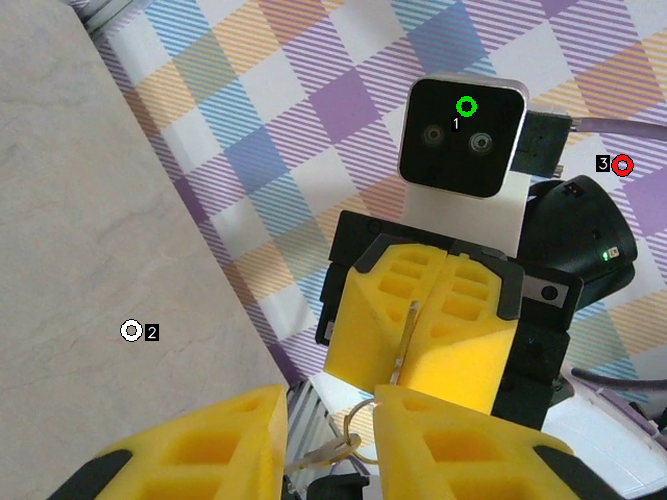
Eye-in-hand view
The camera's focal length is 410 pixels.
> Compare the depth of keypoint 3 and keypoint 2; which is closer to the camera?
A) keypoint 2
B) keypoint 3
A
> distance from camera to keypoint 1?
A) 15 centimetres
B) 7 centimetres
A
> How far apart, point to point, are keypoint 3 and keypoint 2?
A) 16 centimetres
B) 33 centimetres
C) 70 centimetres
C
